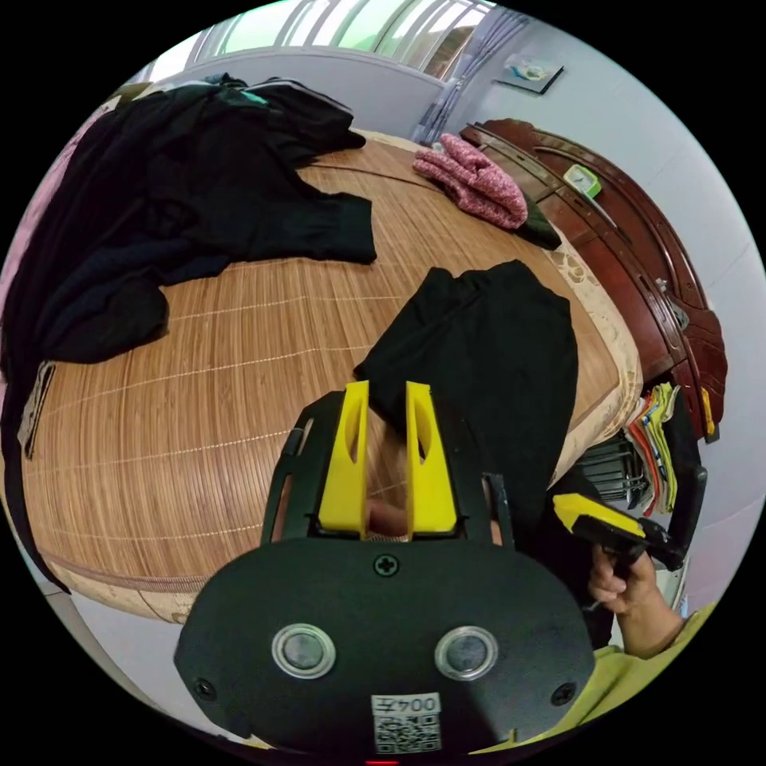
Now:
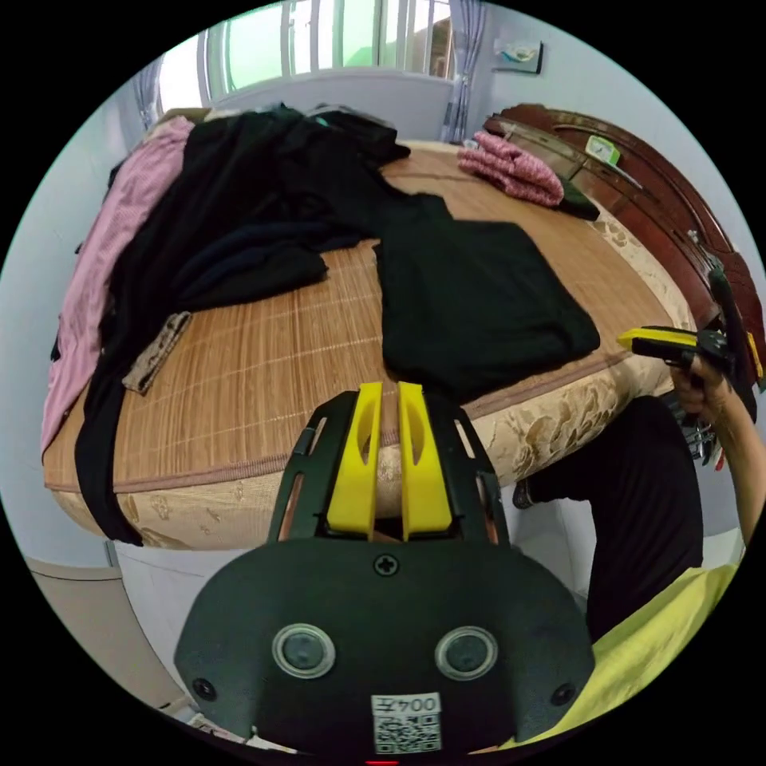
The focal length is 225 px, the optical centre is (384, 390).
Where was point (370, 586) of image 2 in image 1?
on the gripper
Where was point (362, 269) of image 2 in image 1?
[212, 317]
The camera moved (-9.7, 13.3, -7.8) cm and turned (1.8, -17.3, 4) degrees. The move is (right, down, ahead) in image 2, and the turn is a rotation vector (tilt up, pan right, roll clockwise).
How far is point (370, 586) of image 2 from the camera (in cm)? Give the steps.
Same point in image 1: it moves with the camera, so can't triangulate
Estimated depth ≈ 4.1 cm
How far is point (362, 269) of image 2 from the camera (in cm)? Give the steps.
Same point in image 1: (212, 317)
Lens distortion: too large to triangulate
Estimated depth ≈ 33.6 cm
